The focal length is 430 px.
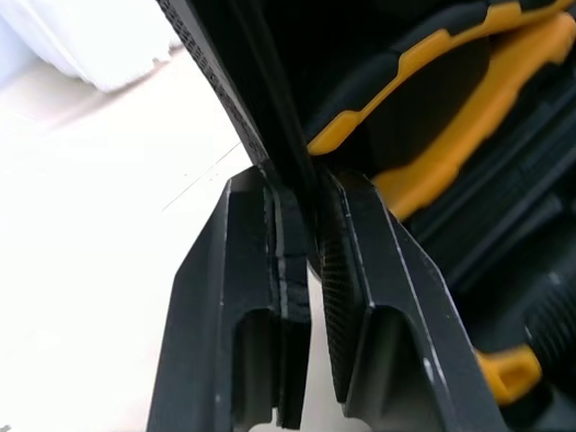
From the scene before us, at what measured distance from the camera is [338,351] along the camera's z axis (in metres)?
0.068

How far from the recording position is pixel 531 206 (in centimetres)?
11.0

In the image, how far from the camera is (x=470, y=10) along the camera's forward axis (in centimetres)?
7.9

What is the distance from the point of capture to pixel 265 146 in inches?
2.73

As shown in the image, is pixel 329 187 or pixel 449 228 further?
pixel 449 228

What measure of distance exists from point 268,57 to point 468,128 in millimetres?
61

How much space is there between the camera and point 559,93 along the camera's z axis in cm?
11.6

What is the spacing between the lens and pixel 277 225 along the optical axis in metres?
0.070

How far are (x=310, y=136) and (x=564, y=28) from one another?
6.9 cm

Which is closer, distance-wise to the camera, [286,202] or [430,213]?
[286,202]

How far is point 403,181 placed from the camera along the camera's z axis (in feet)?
0.338

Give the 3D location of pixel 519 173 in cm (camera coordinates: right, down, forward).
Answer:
(6.1, -1.1, 11.2)

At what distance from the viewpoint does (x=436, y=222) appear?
11.0cm

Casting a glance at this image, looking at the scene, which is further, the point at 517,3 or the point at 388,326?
the point at 517,3

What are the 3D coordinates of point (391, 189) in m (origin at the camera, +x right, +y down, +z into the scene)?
(0.025, -0.006, 0.103)

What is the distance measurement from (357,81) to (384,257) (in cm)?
3.3

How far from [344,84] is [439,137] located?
3.9 cm

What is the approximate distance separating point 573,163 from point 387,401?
0.089 metres

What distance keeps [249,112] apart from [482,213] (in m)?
0.072

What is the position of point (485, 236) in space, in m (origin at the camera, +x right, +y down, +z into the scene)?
(0.049, 0.005, 0.107)

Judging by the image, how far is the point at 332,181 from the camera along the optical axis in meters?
0.081
